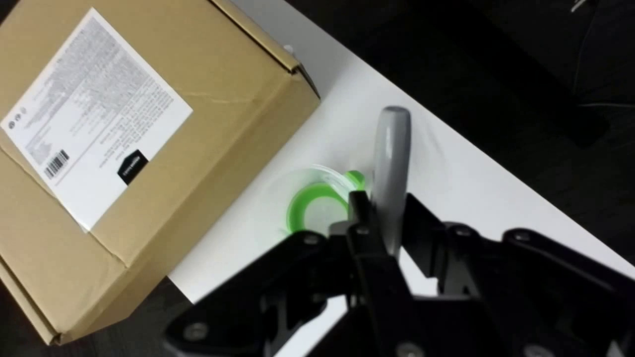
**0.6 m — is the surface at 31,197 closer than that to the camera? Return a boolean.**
true

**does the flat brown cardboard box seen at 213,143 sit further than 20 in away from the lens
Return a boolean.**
false

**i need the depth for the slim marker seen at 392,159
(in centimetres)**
14 cm

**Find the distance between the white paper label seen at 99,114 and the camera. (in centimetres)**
31 cm

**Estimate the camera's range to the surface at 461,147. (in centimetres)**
32 cm

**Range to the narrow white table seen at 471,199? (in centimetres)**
32 cm

